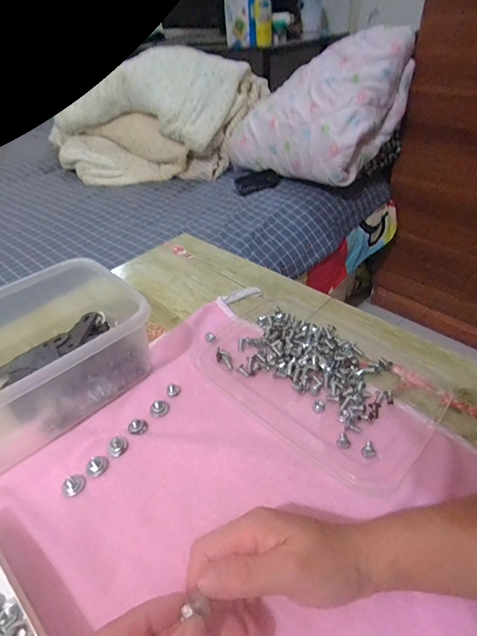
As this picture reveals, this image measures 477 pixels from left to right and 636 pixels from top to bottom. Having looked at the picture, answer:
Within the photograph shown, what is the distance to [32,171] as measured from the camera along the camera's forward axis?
1273 millimetres

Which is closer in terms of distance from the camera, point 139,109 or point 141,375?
point 141,375

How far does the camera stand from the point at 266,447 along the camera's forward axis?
33.4 centimetres

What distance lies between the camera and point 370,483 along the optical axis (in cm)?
30.7

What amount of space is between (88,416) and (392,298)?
1.76 meters

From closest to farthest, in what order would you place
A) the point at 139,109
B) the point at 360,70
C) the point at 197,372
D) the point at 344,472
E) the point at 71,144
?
the point at 344,472, the point at 197,372, the point at 360,70, the point at 139,109, the point at 71,144

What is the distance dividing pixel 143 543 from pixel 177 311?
0.900 feet

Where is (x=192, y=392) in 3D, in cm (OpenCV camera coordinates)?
(-4.6, 7.6, 38.6)

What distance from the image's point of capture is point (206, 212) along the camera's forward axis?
95.9 cm

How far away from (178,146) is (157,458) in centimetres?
95.1

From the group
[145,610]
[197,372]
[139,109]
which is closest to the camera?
[145,610]

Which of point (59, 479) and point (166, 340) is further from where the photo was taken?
point (166, 340)

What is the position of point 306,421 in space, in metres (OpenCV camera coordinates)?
(0.062, 0.095, 0.351)

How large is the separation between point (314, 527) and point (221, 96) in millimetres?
1055

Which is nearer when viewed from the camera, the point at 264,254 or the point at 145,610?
the point at 145,610

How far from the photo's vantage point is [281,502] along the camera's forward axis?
11.86 inches

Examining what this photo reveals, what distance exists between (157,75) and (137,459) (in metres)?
1.02

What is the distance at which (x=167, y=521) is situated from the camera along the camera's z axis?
296 mm

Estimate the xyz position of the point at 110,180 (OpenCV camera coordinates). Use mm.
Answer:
(-388, -419, 1159)

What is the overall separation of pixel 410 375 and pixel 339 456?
129 millimetres

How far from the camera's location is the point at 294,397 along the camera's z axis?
37.0 cm

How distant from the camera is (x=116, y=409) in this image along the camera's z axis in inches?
14.86

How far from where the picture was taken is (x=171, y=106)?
1.00 metres
